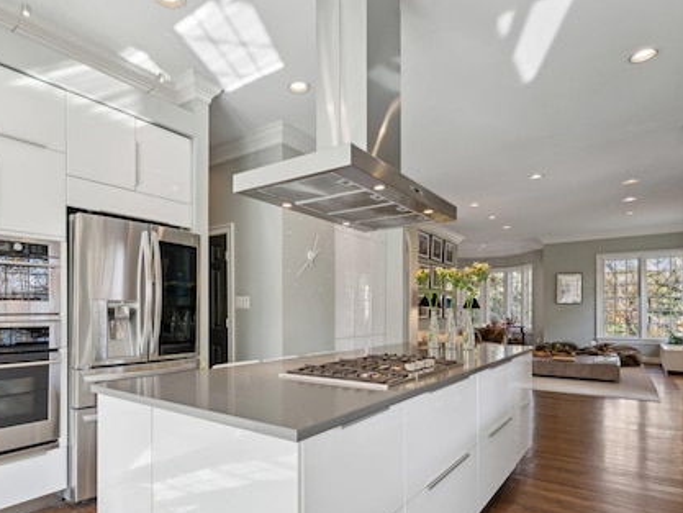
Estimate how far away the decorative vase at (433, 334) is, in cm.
303.9
